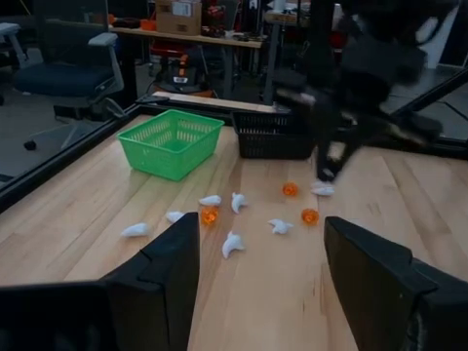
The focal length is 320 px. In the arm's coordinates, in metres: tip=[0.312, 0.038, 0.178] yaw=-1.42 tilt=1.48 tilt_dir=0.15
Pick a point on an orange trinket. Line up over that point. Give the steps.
Orange trinket: pixel (310, 215)
Where the gripper would land: below the image
Offset right in the image ≈ 0.083 m
Offset up in the image ≈ 0.274 m
Image right, in the arm's axes = (cos(yaw), sin(yaw)) = (cos(-1.42), sin(-1.42)) = (0.150, -0.989)
Image up, in the arm's axes = (-sin(yaw), cos(yaw)) = (0.989, 0.150)
Move = offset right * image right + offset up * image up = 0.083 * (0.150, -0.989) + 0.274 * (0.989, 0.150) = (0.283, -0.041) m
Goal = tip + move = (0.312, 0.038) + (0.283, -0.041) = (0.595, -0.003) m
Length of the move = sqrt(0.283^2 + (-0.041)^2) = 0.286 m
Lined up already (within 0.02 m)? 0.286 >= 0.02, so no
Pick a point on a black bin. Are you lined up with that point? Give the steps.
Black bin: pixel (275, 137)
Where the gripper would land: below the image
Offset right in the image ≈ 0.039 m
Offset up in the image ≈ 0.431 m
Image right, in the arm's axes = (cos(yaw), sin(yaw)) = (cos(-1.42), sin(-1.42)) = (0.150, -0.989)
Image up, in the arm's axes = (-sin(yaw), cos(yaw)) = (0.989, 0.150)
Move = offset right * image right + offset up * image up = 0.039 * (0.150, -0.989) + 0.431 * (0.989, 0.150) = (0.432, 0.026) m
Goal = tip + move = (0.312, 0.038) + (0.432, 0.026) = (0.744, 0.064) m
Length of the move = sqrt(0.432^2 + 0.026^2) = 0.433 m
Lined up (within 0.02 m)? 0.433 >= 0.02, so no
